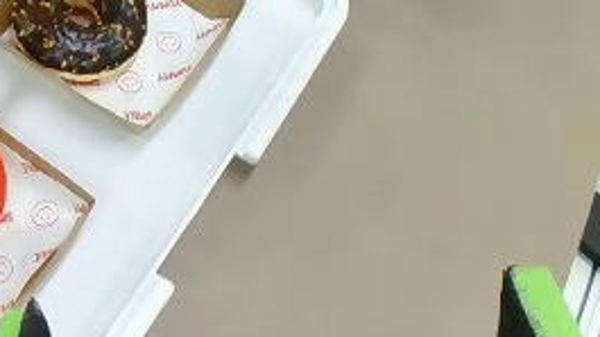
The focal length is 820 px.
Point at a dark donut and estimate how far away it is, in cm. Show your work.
Pixel: (80, 19)
Edge pixels: (12, 16), (146, 16)
Size in pixels = 146 - 12 = 134 px
True size ≈ 9.1 cm
Depth = focal length × true size / size in pixels = 820 × 9.1 / 134 = 55.7 cm
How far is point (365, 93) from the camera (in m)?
0.60
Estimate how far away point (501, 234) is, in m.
0.56
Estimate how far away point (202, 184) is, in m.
0.53
